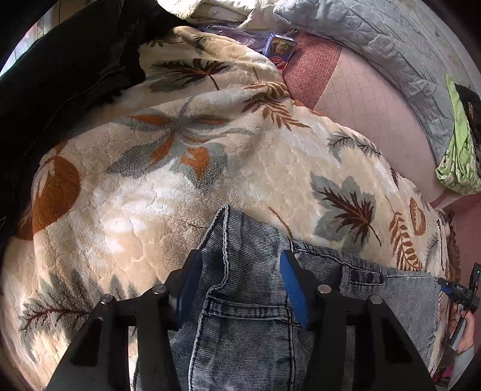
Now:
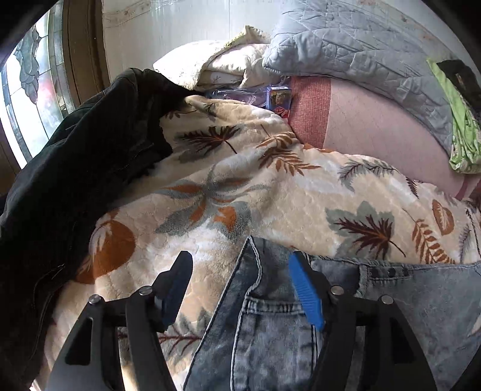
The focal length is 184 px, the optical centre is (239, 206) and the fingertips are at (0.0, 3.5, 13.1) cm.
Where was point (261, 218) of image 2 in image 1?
[239, 168]
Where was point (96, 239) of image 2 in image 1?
[37, 181]
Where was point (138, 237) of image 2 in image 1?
[84, 178]
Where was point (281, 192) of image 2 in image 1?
[265, 143]
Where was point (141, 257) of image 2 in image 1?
[85, 204]
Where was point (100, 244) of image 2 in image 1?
[40, 189]
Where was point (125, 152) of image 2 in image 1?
[92, 75]
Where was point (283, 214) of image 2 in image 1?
[263, 168]
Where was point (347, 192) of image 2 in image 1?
[333, 160]
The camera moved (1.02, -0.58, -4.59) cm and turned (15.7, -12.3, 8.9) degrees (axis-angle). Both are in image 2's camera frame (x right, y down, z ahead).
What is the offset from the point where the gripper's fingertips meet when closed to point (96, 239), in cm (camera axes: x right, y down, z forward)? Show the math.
In image 1: (37, 181)
Lens distortion: too large to triangulate
Depth ~ 17.2 cm
Right of the camera ~ -17.5 cm
Down from the camera ~ 4.0 cm
From the fingertips = (right, down, depth) - fingertips = (-17.5, 4.0, 17.2) - (0.0, 3.5, 13.1) = (-17.5, 0.5, 4.1) cm
Between the fingers? no
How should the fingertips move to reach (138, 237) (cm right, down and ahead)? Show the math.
In image 1: (84, 178)
Lens distortion: too large to triangulate
Depth ~ 19.6 cm
Right of the camera ~ -12.2 cm
Down from the camera ~ 3.8 cm
From the fingertips = (right, down, depth) - fingertips = (-12.2, 3.8, 19.6) - (0.0, 3.5, 13.1) = (-12.2, 0.3, 6.5) cm
Between the fingers? no
